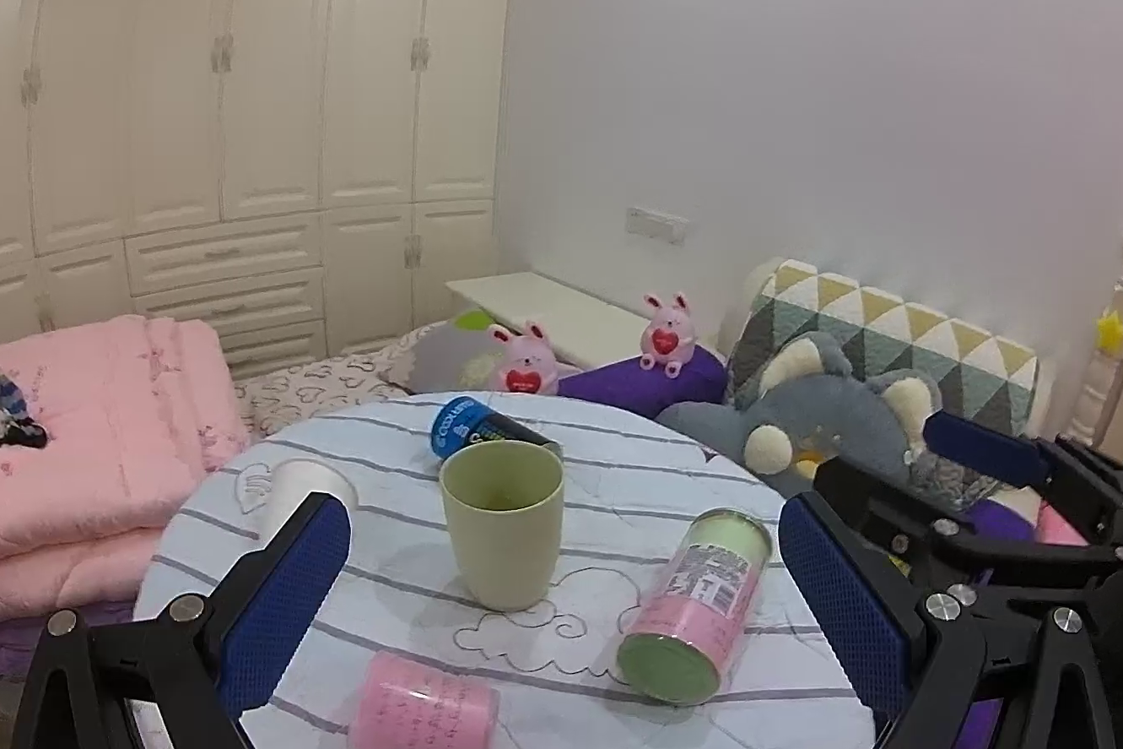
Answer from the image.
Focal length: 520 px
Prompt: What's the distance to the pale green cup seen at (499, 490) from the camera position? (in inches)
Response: ~13.8 inches

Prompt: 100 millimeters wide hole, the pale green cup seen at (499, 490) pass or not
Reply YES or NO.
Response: YES

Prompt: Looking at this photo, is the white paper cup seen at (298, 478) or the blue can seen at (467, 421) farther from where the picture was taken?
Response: The blue can

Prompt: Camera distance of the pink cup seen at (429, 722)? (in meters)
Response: ~0.193 meters

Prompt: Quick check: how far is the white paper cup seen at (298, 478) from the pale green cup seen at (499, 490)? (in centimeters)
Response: ~14.7 centimeters

